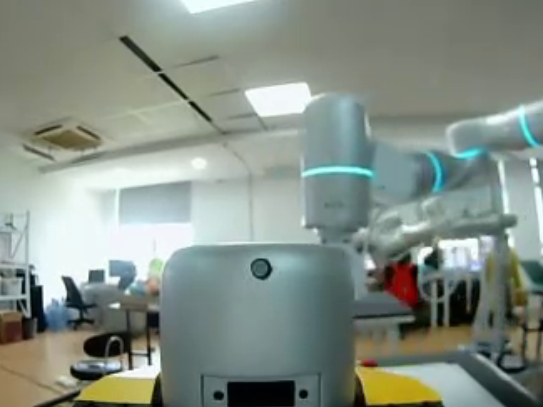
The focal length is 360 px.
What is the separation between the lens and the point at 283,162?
5.126m

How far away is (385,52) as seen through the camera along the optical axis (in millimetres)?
2660

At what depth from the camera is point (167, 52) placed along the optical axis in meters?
2.543

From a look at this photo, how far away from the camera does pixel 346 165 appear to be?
45.6 cm

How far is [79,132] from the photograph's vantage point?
374.3 cm

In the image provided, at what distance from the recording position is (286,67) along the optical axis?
2.923 metres

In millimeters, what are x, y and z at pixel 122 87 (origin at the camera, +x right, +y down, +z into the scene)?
(-1376, -1095, 2973)

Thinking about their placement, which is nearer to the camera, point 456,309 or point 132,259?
point 456,309

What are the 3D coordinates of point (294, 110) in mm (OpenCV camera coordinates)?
(254, -1004, 3741)

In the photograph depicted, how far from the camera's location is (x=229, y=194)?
5.246 m

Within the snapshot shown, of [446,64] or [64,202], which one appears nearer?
[446,64]

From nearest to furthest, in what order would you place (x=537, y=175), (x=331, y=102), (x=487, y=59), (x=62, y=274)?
(x=331, y=102) < (x=487, y=59) < (x=537, y=175) < (x=62, y=274)

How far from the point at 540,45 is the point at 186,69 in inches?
122.66

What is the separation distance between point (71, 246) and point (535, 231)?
276.76 inches

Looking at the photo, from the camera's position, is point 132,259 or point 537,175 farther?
point 132,259

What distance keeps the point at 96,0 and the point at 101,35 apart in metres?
0.402

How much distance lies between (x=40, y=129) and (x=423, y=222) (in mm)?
4096

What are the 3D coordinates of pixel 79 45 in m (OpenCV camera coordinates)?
(-1.454, -1.225, 2.225)

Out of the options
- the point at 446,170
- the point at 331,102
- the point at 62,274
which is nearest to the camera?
the point at 331,102

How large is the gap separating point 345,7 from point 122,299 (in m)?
2.493

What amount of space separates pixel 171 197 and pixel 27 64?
131.67 inches

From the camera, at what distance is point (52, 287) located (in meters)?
4.568

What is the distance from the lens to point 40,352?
301.2cm
